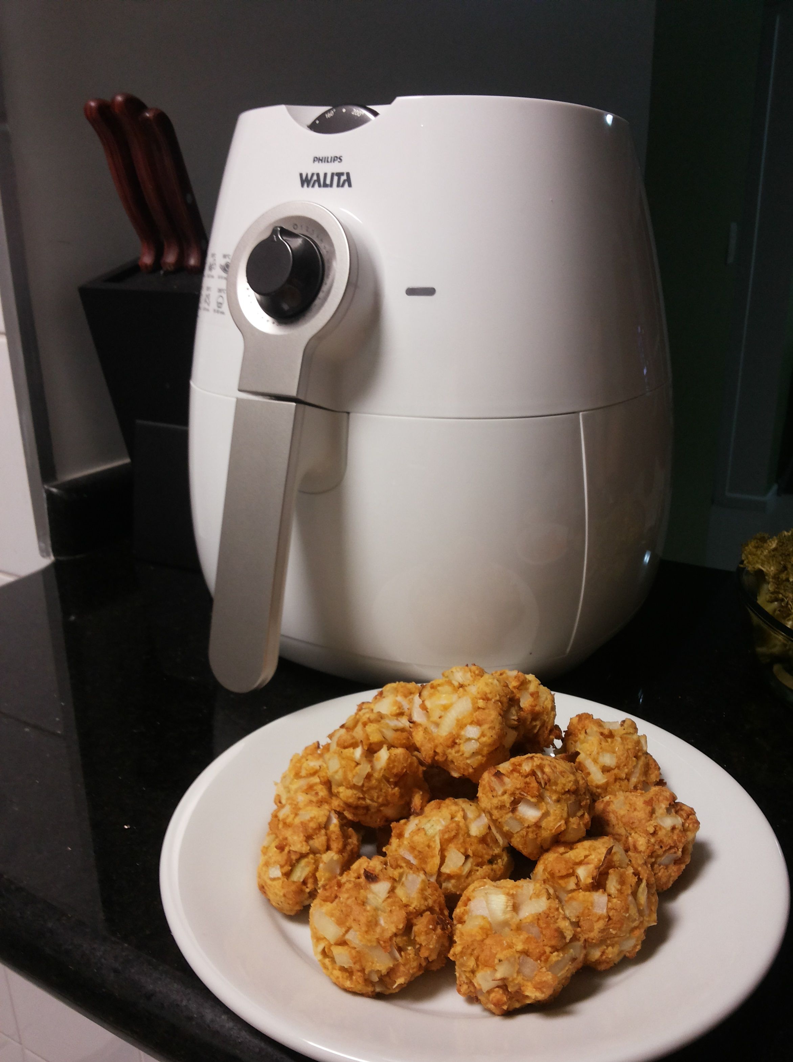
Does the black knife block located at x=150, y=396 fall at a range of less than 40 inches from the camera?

yep

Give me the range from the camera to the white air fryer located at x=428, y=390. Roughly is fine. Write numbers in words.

twenty-one inches

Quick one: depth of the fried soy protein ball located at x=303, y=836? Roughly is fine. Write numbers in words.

eighteen inches

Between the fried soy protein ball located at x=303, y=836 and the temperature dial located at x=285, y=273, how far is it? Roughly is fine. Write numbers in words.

nine inches

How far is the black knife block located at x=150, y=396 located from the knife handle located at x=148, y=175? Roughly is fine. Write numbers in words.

five inches

